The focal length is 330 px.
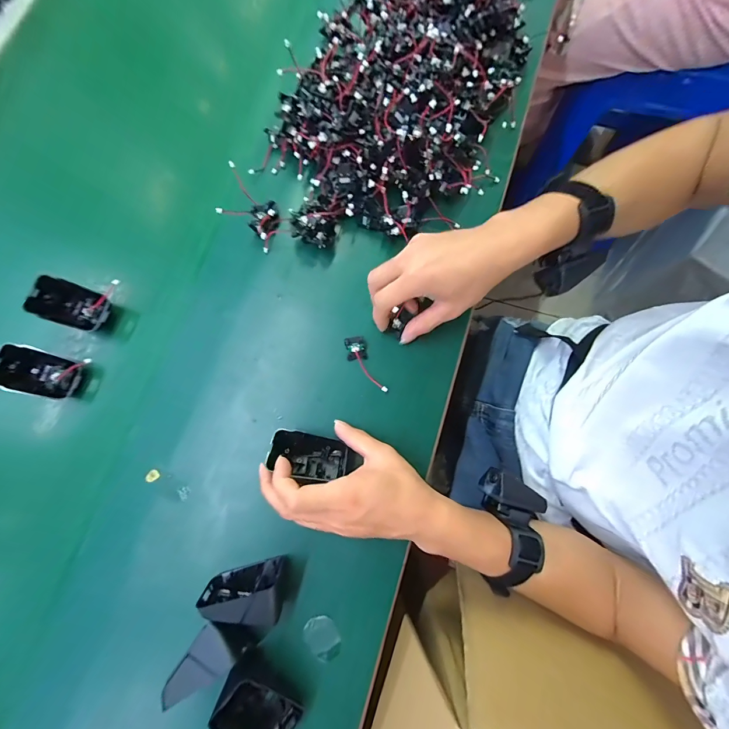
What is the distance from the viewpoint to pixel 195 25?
25.94 inches

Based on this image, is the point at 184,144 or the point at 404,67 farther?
the point at 184,144

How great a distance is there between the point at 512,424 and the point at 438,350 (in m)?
0.163

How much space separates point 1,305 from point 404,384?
0.896 m

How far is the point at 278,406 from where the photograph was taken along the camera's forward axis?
1.118 feet

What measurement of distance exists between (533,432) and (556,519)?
111 millimetres

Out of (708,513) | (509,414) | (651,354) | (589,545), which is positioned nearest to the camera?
(708,513)

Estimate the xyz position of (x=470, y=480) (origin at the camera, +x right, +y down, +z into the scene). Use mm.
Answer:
(135, 148, 423)

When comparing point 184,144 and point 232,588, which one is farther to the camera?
point 184,144

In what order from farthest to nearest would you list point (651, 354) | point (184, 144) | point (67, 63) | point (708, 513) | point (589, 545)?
point (184, 144) > point (67, 63) > point (589, 545) > point (651, 354) > point (708, 513)

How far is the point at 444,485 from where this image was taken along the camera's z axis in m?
0.434

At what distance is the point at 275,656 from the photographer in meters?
0.295

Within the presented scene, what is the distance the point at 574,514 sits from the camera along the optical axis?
0.383 m

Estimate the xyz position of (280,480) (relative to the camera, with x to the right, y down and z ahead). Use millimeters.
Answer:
(-66, 91, 260)

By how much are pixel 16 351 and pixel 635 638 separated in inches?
24.90

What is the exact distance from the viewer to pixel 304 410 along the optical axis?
342mm

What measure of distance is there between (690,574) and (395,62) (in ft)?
1.730

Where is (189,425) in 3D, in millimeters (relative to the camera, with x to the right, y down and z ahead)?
(-180, 63, 341)

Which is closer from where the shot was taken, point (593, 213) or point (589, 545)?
point (593, 213)

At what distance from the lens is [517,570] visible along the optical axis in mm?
291

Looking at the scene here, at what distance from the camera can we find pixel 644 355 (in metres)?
0.286

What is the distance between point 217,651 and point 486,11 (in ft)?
2.200

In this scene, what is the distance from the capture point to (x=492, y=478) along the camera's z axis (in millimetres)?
329
